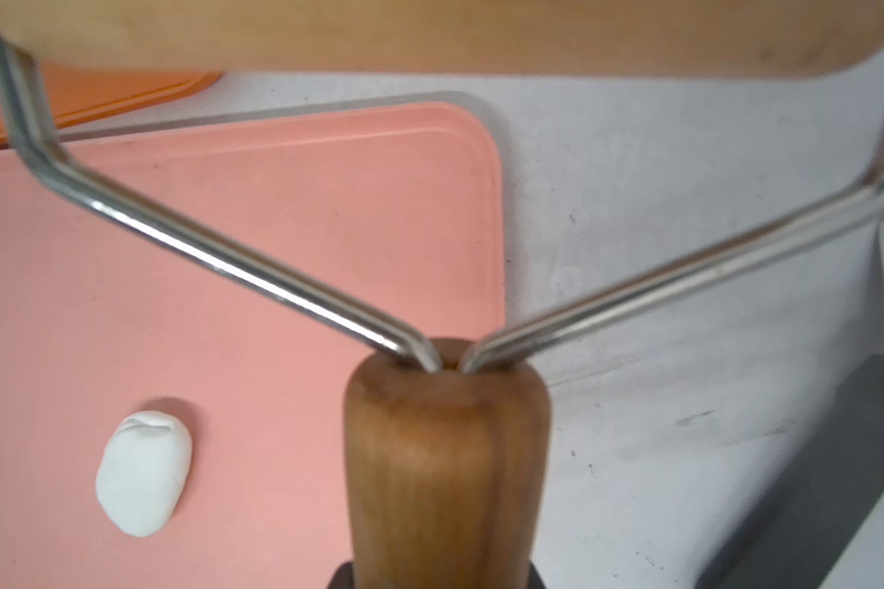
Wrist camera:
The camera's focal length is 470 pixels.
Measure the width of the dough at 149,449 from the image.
4.4cm wide.
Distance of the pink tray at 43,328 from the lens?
26.9cm.
